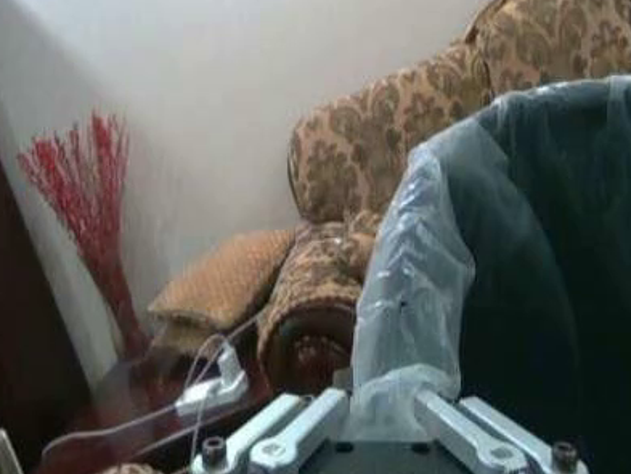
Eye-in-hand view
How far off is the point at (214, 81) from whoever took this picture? 2.21 meters
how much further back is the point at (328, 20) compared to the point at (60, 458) 0.39 meters
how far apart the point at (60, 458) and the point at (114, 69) 1.16 meters
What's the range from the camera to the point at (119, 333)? 2.18 meters
